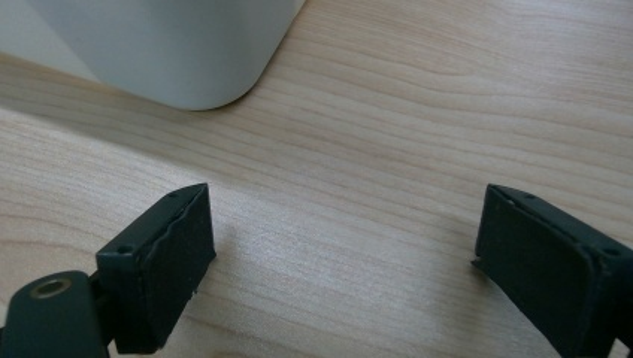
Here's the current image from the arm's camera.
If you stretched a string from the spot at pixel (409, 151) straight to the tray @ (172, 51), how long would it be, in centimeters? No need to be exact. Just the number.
9
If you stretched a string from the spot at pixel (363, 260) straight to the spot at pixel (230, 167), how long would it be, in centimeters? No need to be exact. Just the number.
6
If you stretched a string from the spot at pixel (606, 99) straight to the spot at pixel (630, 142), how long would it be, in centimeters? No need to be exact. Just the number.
2
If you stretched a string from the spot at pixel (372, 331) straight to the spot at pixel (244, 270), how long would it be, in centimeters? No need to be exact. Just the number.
4
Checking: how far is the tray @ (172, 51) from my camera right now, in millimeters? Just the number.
98
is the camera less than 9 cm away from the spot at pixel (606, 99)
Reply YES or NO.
NO
